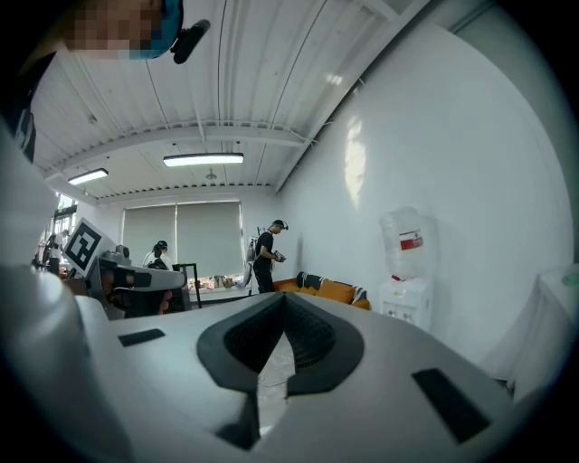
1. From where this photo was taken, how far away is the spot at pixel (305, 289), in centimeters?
192.5 centimeters.
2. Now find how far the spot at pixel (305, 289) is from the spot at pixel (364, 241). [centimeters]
115.2 centimeters.
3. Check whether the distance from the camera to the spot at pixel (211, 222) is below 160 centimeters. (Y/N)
N.
